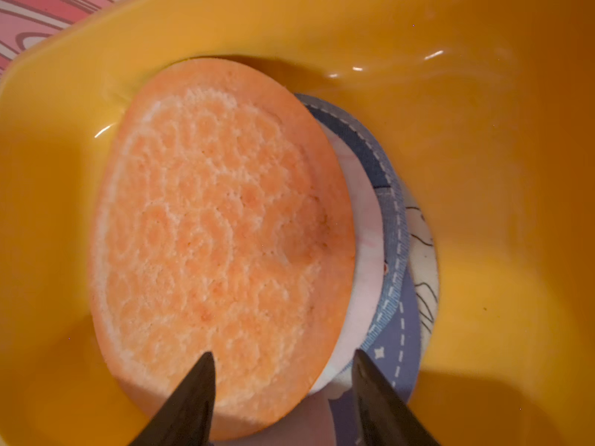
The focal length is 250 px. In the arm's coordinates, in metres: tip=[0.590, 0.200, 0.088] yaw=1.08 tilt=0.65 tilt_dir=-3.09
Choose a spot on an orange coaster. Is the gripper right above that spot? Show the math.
Orange coaster: pixel (218, 240)
Spot straight below the gripper: (313, 338)
Offset right in the picture ≈ -0.057 m
Offset up in the picture ≈ 0.045 m
Picture right, in the arm's axes = (cos(yaw), sin(yaw)) = (cos(1.08), sin(1.08)) = (0.471, 0.882)
Picture up, in the arm's axes = (-sin(yaw), cos(yaw)) = (-0.882, 0.471)
Move = offset right * picture right + offset up * picture up = -0.057 * (0.471, 0.882) + 0.045 * (-0.882, 0.471) = (-0.067, -0.029) m
New position = tip + move = (0.590, 0.200) + (-0.067, -0.029) = (0.523, 0.171) m
Distance to move = sqrt((-0.067)^2 + (-0.029)^2) = 0.073 m
Lined up (within 0.02 m)? 0.073 >= 0.02, so no
